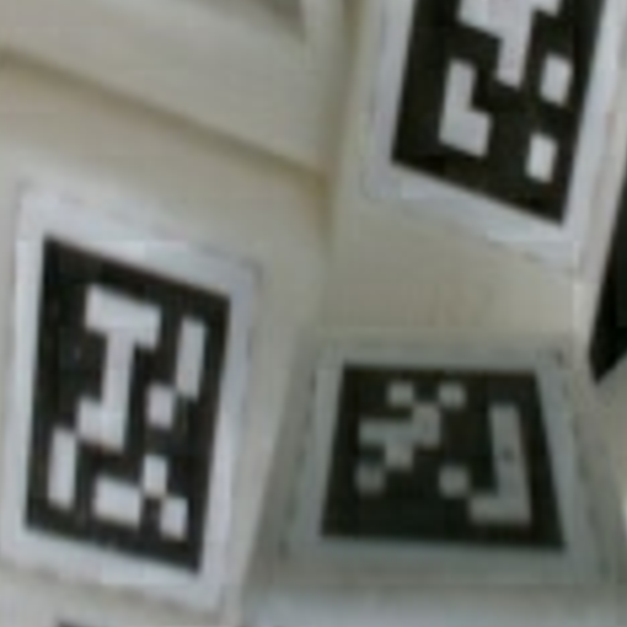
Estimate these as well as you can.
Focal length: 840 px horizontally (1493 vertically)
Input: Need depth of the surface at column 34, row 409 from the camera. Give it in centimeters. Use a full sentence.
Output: The image puts the surface at column 34, row 409 at a depth of 9.7 centimeters.
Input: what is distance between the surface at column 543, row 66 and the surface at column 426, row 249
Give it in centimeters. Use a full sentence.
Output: A straight line from the surface at column 543, row 66 to the surface at column 426, row 249 would be 1.7 centimeters long.
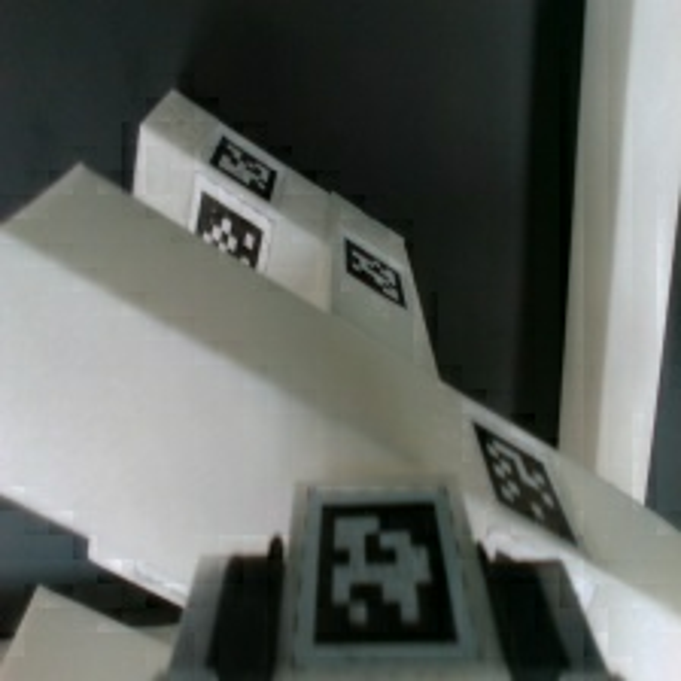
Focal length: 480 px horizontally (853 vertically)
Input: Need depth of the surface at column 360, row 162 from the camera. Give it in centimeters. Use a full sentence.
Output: The image puts the surface at column 360, row 162 at a depth of 18.0 centimeters.
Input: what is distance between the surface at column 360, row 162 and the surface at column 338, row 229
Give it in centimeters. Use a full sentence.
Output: A straight line from the surface at column 360, row 162 to the surface at column 338, row 229 would be 2.5 centimeters long.
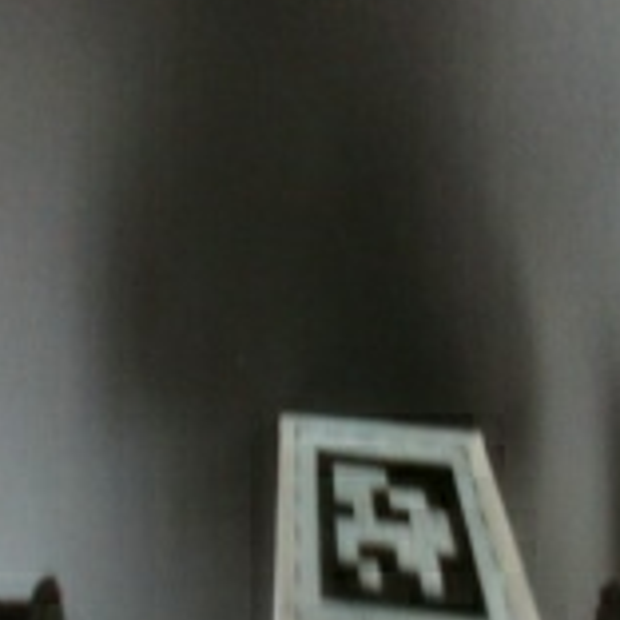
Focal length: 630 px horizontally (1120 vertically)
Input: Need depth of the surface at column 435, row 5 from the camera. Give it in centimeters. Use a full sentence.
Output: The image puts the surface at column 435, row 5 at a depth of 8.2 centimeters.
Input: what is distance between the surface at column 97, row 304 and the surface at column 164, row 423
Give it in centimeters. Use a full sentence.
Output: A straight line from the surface at column 97, row 304 to the surface at column 164, row 423 would be 1.4 centimeters long.
